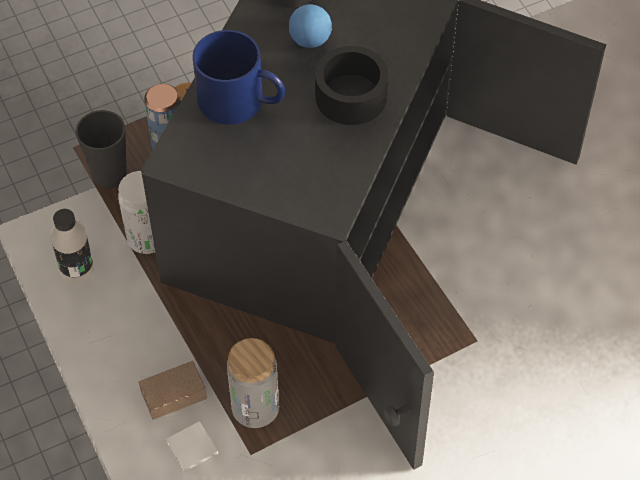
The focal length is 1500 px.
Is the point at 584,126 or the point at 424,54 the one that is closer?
the point at 424,54

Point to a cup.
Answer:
[103,146]

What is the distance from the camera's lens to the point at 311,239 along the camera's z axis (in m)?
1.934

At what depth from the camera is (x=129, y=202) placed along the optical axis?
211.4 cm

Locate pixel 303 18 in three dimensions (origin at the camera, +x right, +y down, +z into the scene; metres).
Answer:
(-0.022, -0.301, 2.039)

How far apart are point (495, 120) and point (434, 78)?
0.472 feet

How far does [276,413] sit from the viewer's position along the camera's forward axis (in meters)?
2.062

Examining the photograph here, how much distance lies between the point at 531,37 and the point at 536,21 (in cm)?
2.6

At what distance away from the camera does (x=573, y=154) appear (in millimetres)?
2287

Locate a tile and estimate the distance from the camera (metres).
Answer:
(192, 446), 2.041 metres

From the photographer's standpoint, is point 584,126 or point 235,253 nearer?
point 235,253

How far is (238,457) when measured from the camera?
80.35 inches

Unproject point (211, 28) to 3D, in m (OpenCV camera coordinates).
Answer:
(-0.257, -0.501, 3.557)

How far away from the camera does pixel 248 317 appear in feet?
7.090

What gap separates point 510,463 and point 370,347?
0.855ft

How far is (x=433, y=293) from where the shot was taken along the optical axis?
2182 mm

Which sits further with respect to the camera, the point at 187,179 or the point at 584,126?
the point at 584,126

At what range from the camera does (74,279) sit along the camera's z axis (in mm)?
2187

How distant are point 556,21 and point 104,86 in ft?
4.368
